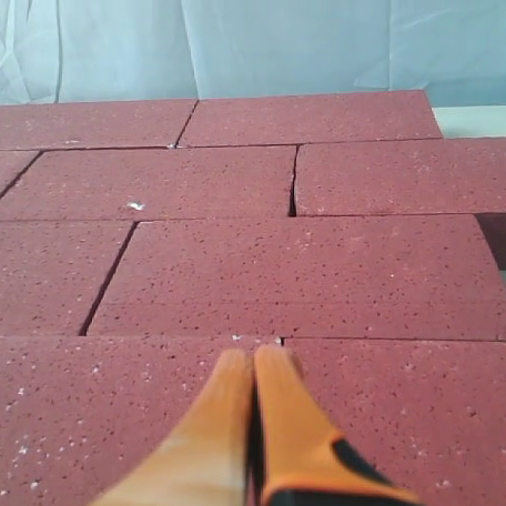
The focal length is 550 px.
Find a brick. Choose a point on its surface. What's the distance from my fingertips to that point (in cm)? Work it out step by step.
Where the fingertips would meet: at (256, 388), depth ≈ 12.0 cm
Brick: at (392, 115), depth ≈ 51.5 cm
Ahead = object depth − fingertip depth = 51.5 − 12.0 = 39.5 cm
Right of the fingertips ≈ 12.6 cm
Down from the fingertips ≈ -15.1 cm
Straight-line distance = √(ahead² + right² + down²) = √(39.5² + 12.6² + (-15.1)²) = 44.1 cm
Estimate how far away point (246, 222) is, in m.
0.387
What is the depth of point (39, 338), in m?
0.306
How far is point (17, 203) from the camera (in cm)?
43.7
